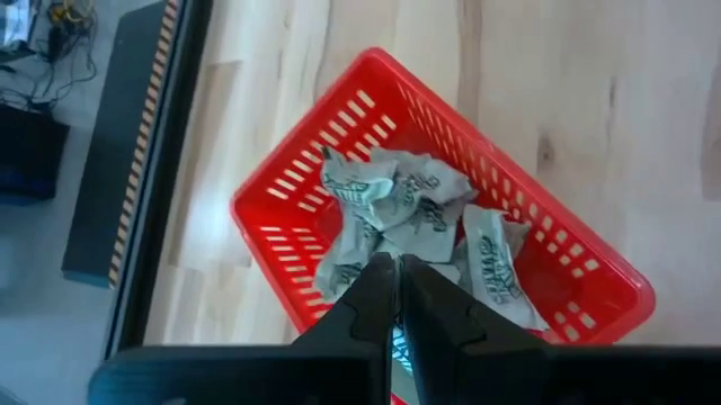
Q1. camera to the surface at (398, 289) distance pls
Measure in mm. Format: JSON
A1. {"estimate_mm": 93}

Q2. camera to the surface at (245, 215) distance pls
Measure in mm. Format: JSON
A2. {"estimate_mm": 191}

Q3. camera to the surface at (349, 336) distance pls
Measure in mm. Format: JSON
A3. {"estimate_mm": 60}

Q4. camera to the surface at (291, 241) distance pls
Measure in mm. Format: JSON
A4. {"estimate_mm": 203}

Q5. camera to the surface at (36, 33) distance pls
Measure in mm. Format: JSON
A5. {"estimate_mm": 2337}

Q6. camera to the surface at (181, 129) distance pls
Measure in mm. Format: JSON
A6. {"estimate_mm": 305}

